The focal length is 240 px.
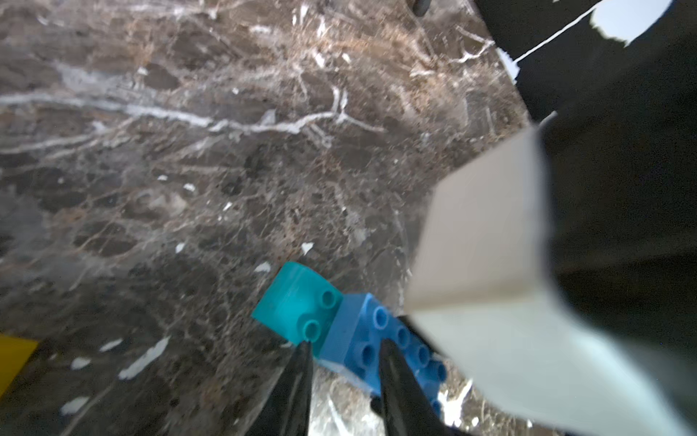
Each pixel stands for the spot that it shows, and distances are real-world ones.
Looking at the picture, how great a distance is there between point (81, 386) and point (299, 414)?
8.8 cm

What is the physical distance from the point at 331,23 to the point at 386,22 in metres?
0.08

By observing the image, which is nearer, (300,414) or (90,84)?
(300,414)

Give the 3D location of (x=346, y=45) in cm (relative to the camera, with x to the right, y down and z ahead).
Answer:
(0.4, -14.1, 22.3)

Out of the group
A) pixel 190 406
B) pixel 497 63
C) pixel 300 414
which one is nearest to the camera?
pixel 300 414

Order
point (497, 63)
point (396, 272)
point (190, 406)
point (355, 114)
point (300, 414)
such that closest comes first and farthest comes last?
point (300, 414)
point (190, 406)
point (396, 272)
point (355, 114)
point (497, 63)

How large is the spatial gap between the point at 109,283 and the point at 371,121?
0.19m

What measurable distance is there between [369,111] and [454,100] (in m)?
0.15

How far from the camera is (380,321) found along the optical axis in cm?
11.3

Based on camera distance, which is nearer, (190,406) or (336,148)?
(190,406)

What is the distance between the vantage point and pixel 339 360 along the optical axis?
101 millimetres

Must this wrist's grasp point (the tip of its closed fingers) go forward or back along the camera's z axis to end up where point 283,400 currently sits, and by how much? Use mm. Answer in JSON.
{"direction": "back", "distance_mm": 30}

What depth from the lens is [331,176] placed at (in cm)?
17.5

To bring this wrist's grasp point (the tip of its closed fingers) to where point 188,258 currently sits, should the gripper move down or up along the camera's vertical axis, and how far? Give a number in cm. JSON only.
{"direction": "up", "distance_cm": 2.9}

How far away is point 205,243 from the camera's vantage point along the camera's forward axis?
0.408 feet

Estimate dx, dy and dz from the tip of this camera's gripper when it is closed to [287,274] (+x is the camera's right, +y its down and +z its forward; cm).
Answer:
(-2.9, -1.9, 3.5)

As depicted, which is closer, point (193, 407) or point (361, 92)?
point (193, 407)

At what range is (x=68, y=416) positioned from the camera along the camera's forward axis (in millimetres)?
88

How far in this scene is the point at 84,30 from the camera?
0.12 metres

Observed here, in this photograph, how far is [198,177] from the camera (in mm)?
131

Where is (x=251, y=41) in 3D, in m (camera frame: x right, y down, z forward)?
(-0.064, -0.111, 0.171)

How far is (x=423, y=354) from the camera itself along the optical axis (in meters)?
0.12

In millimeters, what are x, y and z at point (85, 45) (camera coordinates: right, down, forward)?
(-128, -77, 121)

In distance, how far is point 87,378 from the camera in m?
0.09

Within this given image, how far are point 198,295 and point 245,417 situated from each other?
5.7 cm

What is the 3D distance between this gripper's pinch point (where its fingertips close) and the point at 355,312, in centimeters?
2.0

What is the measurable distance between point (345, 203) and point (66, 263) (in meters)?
0.14
